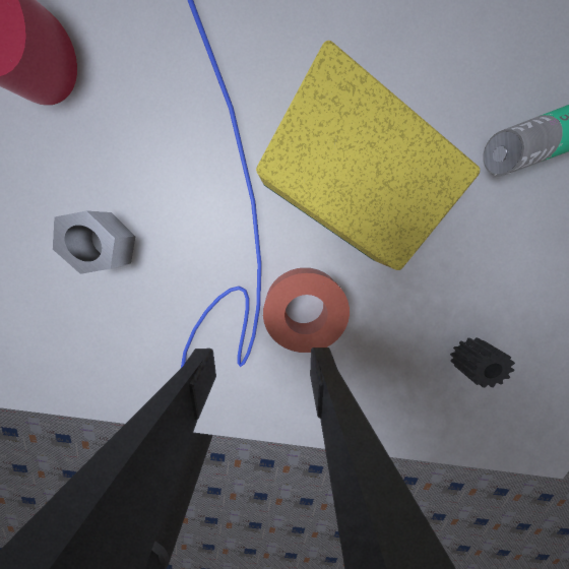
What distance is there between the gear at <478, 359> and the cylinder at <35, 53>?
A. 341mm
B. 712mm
A. 341mm
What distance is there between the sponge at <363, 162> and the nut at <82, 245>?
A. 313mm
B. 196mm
B. 196mm
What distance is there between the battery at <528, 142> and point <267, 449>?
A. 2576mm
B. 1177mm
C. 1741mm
C. 1741mm
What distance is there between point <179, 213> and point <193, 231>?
15mm
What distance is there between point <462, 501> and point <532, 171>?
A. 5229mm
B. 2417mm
B. 2417mm
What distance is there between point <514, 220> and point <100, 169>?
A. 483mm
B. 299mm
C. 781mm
B. 299mm
